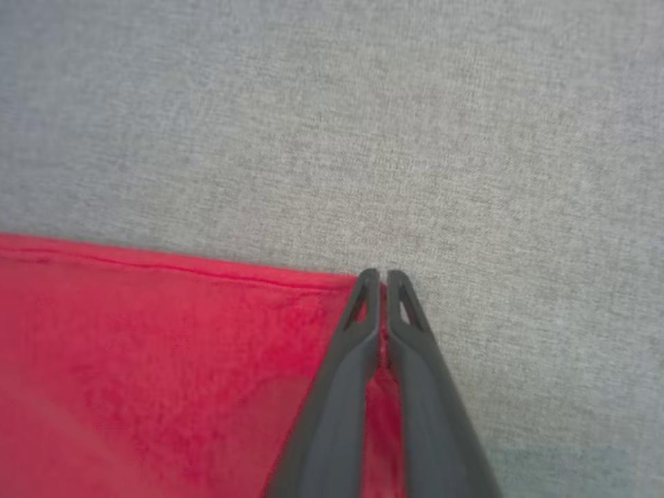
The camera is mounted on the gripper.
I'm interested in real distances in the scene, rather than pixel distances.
Euclidean distance the spot at pixel <371, 54> to the spot at pixel <311, 73>	2.5 cm.
the spot at pixel <627, 104> or the spot at pixel <345, 355> in front	The spot at pixel <345, 355>.
distance the spot at pixel <345, 355> to the spot at pixel <68, 234>	13.0 cm.
distance camera to the spot at pixel <258, 91>	13.9 cm.
